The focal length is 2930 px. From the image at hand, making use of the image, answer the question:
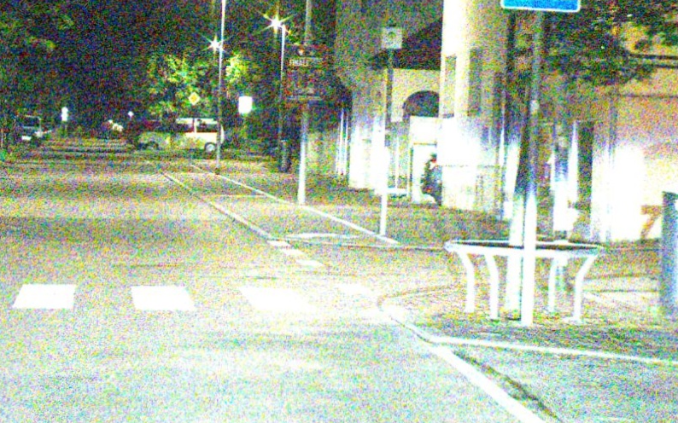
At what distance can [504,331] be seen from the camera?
2156 cm

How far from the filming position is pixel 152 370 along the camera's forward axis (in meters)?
17.9

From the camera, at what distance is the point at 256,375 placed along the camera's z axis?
17.8 meters

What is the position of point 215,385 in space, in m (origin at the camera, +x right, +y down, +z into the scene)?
(-0.73, 1.01, 17.22)

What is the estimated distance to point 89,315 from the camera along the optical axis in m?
22.8

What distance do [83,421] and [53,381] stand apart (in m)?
2.19

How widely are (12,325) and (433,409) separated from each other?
6.48 m

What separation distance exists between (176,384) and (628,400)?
2639 mm

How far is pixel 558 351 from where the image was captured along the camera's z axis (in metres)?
19.8

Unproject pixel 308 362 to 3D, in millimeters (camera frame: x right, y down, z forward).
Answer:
(-194, 967, 18865)

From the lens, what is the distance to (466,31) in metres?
56.6

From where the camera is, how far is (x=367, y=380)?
57.8ft

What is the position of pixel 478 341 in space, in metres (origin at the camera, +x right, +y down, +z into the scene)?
(0.97, 0.89, 20.30)

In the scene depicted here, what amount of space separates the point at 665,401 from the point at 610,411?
3.05 ft

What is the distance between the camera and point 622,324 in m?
22.7

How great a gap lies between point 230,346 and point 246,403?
3.92 metres

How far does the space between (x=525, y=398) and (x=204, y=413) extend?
2230 millimetres

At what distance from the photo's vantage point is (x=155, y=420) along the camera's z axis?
49.5ft
